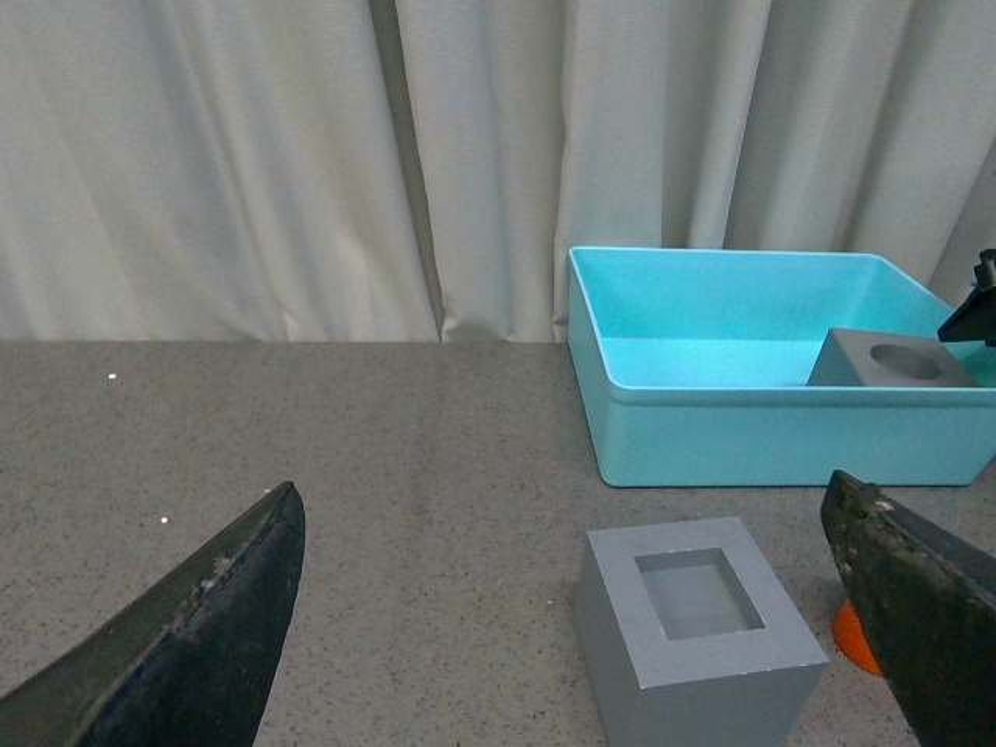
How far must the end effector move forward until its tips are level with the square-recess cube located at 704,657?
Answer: 4.0 inches
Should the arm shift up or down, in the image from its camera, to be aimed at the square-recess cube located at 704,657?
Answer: down
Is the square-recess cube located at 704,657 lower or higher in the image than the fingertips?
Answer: lower
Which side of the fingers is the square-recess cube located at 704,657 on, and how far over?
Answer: right by 3.3 inches
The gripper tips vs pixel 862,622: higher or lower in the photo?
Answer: higher
